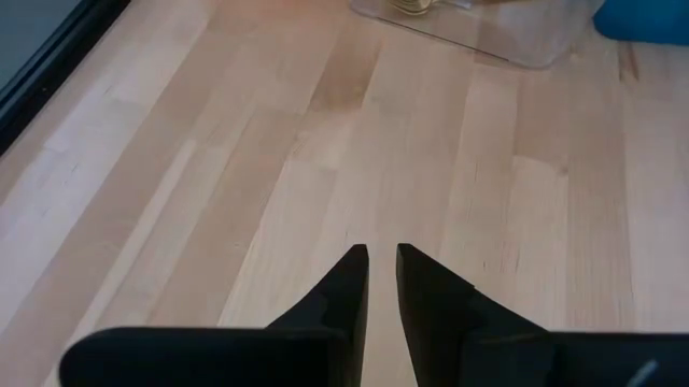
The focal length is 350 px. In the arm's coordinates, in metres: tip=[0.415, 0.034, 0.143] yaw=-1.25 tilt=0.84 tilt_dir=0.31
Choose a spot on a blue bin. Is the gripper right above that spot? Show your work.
Blue bin: at (642, 20)
Going straight down, the gripper lands at: (361, 325)
Gap right in the image ≈ 0.274 m
Gap up in the image ≈ 0.268 m
Image right, in the arm's axes = (cos(yaw), sin(yaw)) = (cos(-1.25), sin(-1.25)) = (0.315, -0.949)
Image up, in the arm's axes = (-sin(yaw), cos(yaw)) = (0.949, 0.315)
Move = gap right × image right + gap up × image up = 0.274 × (0.315, -0.949) + 0.268 × (0.949, 0.315) = (0.341, -0.176) m
New position = tip + move = (0.415, 0.034) + (0.341, -0.176) = (0.756, -0.142) m
Length of the move = √(0.341² + (-0.176)²) = 0.384 m
Lined up (within 0.02 m)? 0.384 ≥ 0.02, so no
